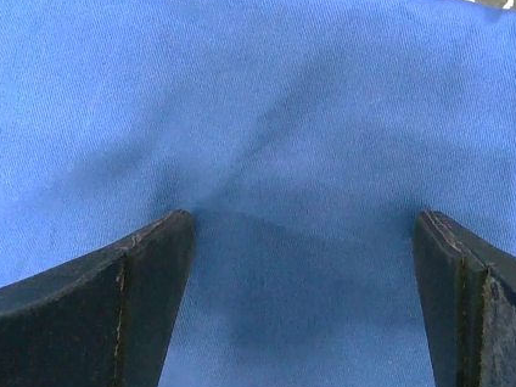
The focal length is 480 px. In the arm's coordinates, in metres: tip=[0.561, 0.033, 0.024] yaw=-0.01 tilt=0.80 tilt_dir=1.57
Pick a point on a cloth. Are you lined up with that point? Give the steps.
Cloth: at (127, 78)
Going straight down, the gripper lands at: (301, 217)
Offset right in the picture ≈ -0.053 m
Offset up in the picture ≈ 0.042 m
Picture right, in the arm's axes = (cos(yaw), sin(yaw)) = (cos(-0.01), sin(-0.01)) = (1.000, -0.010)
Picture up, in the arm's axes = (-sin(yaw), cos(yaw)) = (0.010, 1.000)
Move = offset right × picture right + offset up × picture up = -0.053 × (1.000, -0.010) + 0.042 × (0.010, 1.000) = (-0.053, 0.043) m
New position = tip + move = (0.561, 0.033) + (-0.053, 0.043) = (0.508, 0.076) m
Length of the move = √((-0.053)² + 0.043²) = 0.068 m
Lined up (within 0.02 m)? 0.068 ≥ 0.02, so no
